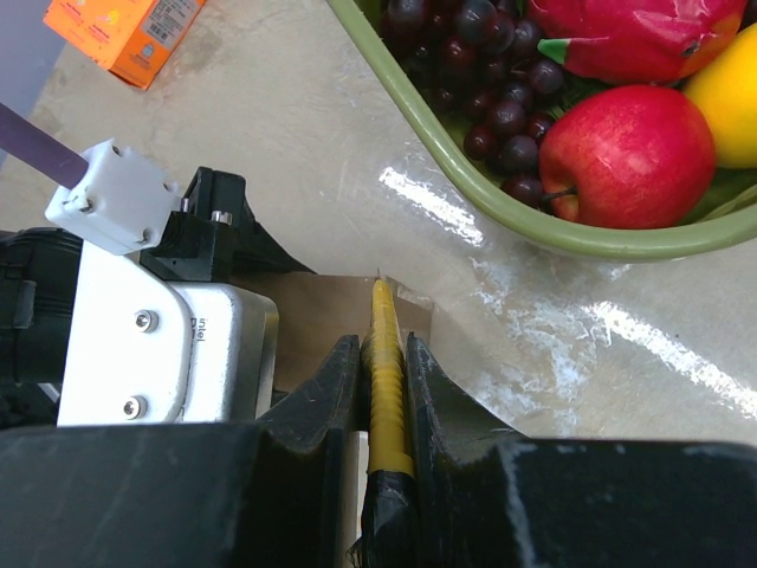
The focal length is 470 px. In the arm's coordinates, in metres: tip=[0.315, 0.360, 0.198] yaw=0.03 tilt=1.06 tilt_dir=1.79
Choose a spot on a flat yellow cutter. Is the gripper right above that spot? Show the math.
Flat yellow cutter: at (387, 343)
Where the gripper would land: (383, 347)
Offset right in the picture ≈ 0.005 m
Offset up in the picture ≈ 0.001 m
Picture right, in the arm's axes = (cos(yaw), sin(yaw)) = (cos(0.03), sin(0.03)) = (1.000, 0.030)
Picture up, in the arm's axes = (-sin(yaw), cos(yaw)) = (-0.030, 1.000)
Move = offset right × picture right + offset up × picture up = 0.005 × (1.000, 0.030) + 0.001 × (-0.030, 1.000) = (0.005, 0.001) m
Goal = tip + move = (0.315, 0.360) + (0.005, 0.001) = (0.320, 0.361) m
Distance to move = √(0.005² + 0.001²) = 0.005 m
Lined up (within 0.02 m)? 0.005 < 0.02, so yes
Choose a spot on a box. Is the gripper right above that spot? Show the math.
Box: at (317, 310)
Where the gripper would land: (383, 347)
Offset right in the picture ≈ -0.058 m
Offset up in the picture ≈ 0.021 m
Picture right, in the arm's axes = (cos(yaw), sin(yaw)) = (cos(0.03), sin(0.03)) = (1.000, 0.030)
Picture up, in the arm's axes = (-sin(yaw), cos(yaw)) = (-0.030, 1.000)
Move = offset right × picture right + offset up × picture up = -0.058 × (1.000, 0.030) + 0.021 × (-0.030, 1.000) = (-0.059, 0.019) m
Goal = tip + move = (0.315, 0.360) + (-0.059, 0.019) = (0.256, 0.379) m
Distance to move = √((-0.059)² + 0.019²) = 0.062 m
Lined up (within 0.02 m)? 0.062 ≥ 0.02, so no
